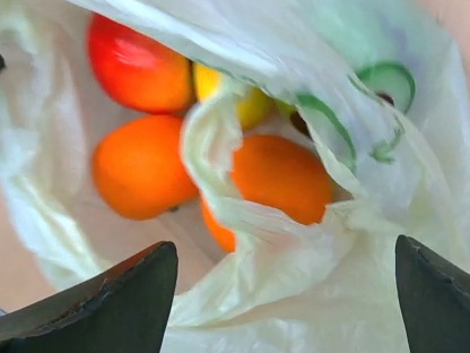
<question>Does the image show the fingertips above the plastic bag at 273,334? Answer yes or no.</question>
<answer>Yes.</answer>
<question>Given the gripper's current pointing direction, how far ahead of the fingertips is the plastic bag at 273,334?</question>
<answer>I'd say 0.8 cm.</answer>
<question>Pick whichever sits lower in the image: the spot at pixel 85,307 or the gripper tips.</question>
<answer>The spot at pixel 85,307 is lower in the image.</answer>
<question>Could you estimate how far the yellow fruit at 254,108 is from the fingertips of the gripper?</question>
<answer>I'd put it at 13.7 cm.</answer>
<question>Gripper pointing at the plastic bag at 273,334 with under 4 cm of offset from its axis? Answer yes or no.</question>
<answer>No.</answer>
